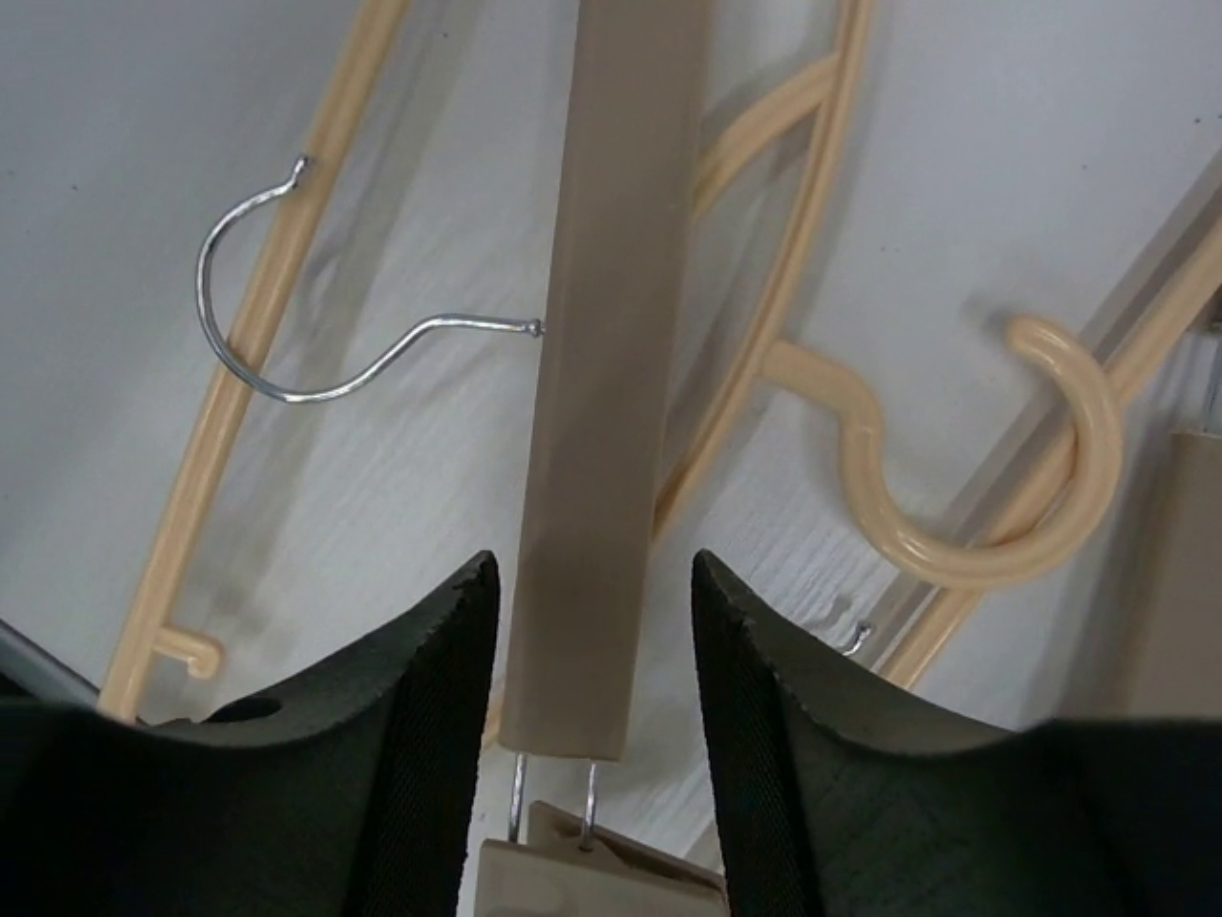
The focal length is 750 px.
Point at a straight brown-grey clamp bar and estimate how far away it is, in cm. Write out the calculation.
Position in the image: (638, 67)
Opposite edges: (541, 368), (666, 382)
Size in the image = sqrt((666 - 541)^2 + (382 - 368)^2) = 126 px
True size ≈ 2.7 cm
Distance from the camera = focal length * true size / size in the image = 750 * 2.7 / 126 = 16.1 cm
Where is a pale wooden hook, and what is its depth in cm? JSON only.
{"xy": [1045, 344], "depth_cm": 17.4}
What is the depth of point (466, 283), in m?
0.185
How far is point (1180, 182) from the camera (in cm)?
18.2
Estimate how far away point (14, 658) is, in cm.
19.5
